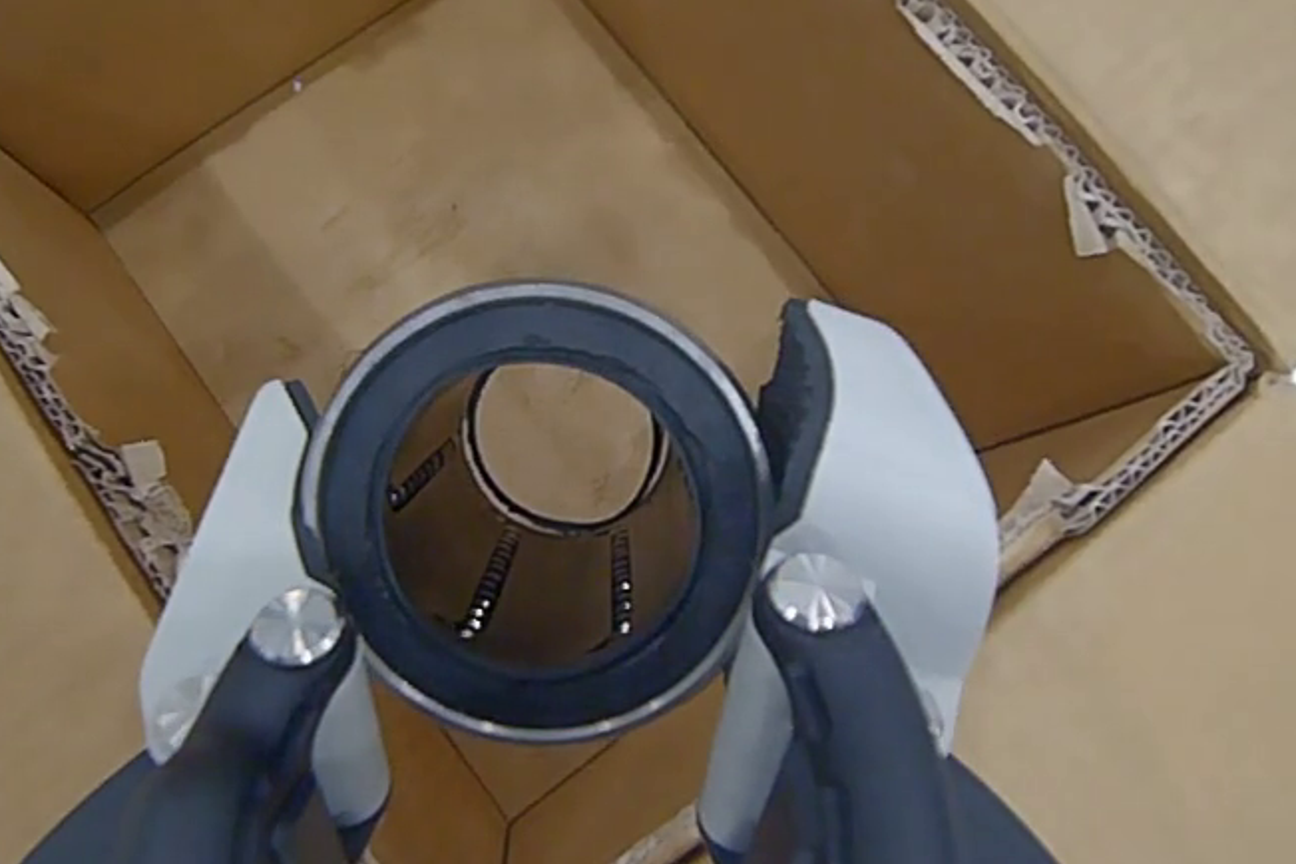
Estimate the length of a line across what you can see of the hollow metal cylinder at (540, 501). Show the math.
Physical span ≈ 4.7 cm
Edges: (420, 309), (670, 707)
Span in the image = √((670 - 420)² + (707 - 309)²) = 470 px
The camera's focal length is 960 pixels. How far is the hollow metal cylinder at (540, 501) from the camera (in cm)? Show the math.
Depth = focal length × physical span / span in the image = 960 × 4.7 / 470 = 9.6 cm
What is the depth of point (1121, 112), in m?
0.216
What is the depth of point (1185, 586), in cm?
20.0
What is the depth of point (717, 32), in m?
0.324
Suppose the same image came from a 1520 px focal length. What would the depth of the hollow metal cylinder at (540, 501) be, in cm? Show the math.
Depth = focal length × physical span / span in the image = 1520 × 4.7 / 470 = 15.2 cm
